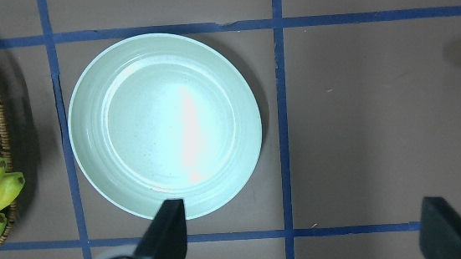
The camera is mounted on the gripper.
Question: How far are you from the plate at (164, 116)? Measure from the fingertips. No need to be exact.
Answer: 0.29 meters.

